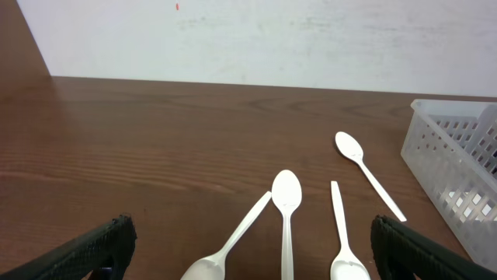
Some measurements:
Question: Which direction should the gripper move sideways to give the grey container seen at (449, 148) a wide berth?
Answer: Left

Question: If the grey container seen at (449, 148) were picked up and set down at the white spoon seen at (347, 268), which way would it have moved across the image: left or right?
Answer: Left

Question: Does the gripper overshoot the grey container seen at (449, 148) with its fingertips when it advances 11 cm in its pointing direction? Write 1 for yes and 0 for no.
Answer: 0

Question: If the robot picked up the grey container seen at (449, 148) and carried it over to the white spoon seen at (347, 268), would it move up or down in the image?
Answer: Down

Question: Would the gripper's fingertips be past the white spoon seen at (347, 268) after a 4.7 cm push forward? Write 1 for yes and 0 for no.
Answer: 0

